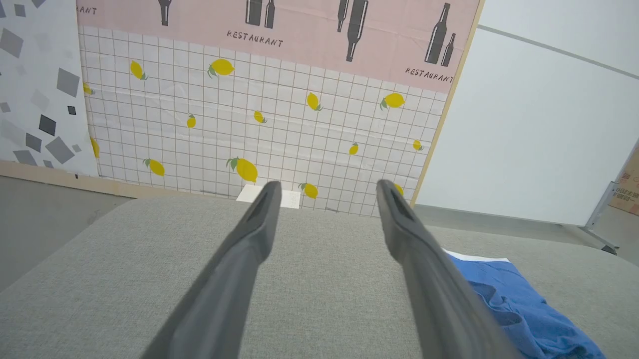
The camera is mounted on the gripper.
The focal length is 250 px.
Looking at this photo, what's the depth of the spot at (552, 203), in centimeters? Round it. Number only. 124
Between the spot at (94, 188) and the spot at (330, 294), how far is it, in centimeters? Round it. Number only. 115
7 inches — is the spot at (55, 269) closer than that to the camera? no
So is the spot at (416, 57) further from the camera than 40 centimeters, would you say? yes
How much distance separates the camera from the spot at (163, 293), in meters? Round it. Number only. 0.25
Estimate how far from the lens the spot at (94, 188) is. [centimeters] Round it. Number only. 95
